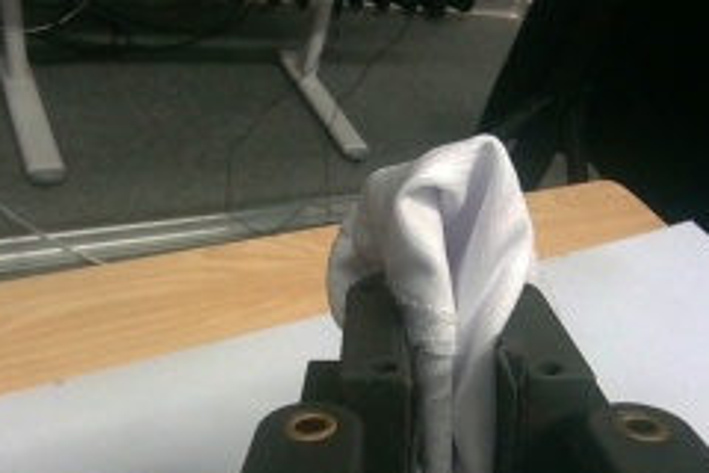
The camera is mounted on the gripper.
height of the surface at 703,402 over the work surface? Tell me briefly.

Its height is 0.0cm.

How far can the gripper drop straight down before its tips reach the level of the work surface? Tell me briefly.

The drop is 22.0cm.

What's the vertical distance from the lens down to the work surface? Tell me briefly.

The camera is at 29.8cm.

